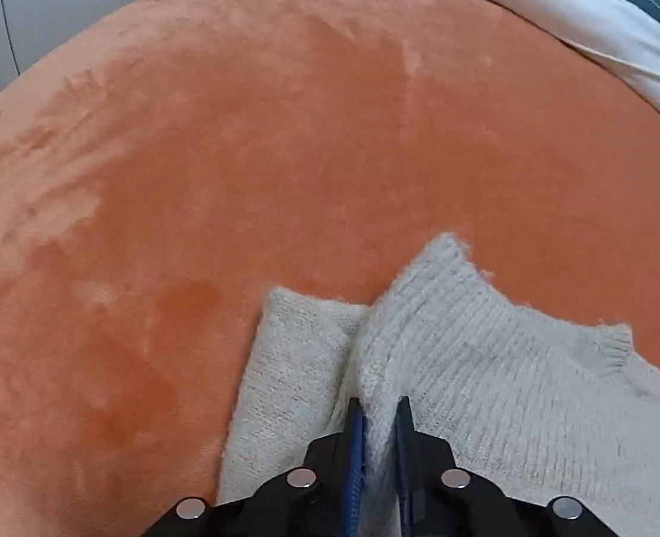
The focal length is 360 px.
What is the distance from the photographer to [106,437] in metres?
0.119

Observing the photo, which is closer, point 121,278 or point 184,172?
point 121,278

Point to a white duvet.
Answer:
(616, 31)

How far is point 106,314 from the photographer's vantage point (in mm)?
149

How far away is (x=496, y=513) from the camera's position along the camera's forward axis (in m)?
0.055

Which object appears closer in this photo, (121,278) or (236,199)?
(121,278)

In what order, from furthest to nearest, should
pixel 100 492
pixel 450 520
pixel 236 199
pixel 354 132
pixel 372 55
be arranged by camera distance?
pixel 372 55, pixel 354 132, pixel 236 199, pixel 100 492, pixel 450 520

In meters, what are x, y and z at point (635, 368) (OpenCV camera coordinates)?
(0.199, 0.059, 0.171)

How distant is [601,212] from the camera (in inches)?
10.66

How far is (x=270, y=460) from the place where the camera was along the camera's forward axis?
4.70 inches

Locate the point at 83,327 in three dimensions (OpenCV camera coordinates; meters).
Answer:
(-0.118, 0.023, 0.142)

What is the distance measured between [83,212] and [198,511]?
182 mm

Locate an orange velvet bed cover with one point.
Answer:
[262,167]

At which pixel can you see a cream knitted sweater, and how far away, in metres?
(498, 379), 0.143 metres

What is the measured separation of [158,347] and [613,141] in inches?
22.19

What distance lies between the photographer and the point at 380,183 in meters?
0.221

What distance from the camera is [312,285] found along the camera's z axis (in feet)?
0.584

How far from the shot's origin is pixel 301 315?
6.00 inches

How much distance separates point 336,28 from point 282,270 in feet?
0.966

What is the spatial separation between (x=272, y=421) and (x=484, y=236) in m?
0.169
